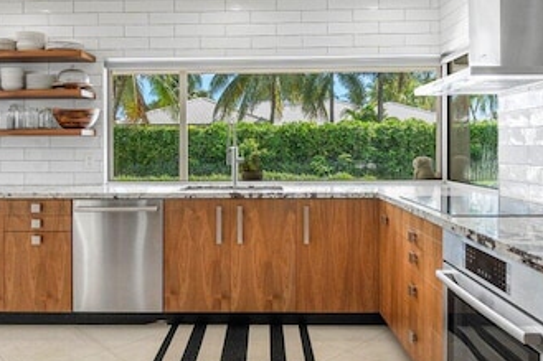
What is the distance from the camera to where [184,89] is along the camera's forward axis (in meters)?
4.22

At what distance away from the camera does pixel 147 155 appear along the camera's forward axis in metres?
4.25

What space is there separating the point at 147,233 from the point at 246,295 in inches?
31.4

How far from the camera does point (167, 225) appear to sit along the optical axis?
3.46 m

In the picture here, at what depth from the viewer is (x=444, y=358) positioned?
7.46 ft

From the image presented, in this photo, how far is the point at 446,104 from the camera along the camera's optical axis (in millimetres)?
4088

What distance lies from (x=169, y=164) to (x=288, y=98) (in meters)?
1.14

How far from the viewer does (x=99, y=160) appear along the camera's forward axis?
411 cm

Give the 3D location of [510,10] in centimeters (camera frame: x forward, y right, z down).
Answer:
(244, 114, -82)

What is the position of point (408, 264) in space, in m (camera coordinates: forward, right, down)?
(2.76, 0.73, 0.45)

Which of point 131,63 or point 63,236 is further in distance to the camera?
point 131,63

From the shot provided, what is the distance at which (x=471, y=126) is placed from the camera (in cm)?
361

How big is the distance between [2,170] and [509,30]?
3771 millimetres

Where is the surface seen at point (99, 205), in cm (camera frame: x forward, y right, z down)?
(345, -118, 17)

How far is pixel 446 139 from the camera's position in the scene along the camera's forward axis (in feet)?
13.5

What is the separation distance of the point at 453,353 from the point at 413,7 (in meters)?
2.81

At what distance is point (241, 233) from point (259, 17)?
1.76m

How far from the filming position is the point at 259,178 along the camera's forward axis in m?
4.15

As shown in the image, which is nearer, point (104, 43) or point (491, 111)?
point (491, 111)

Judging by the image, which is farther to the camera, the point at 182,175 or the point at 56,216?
the point at 182,175

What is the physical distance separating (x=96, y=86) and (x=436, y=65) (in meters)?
2.75
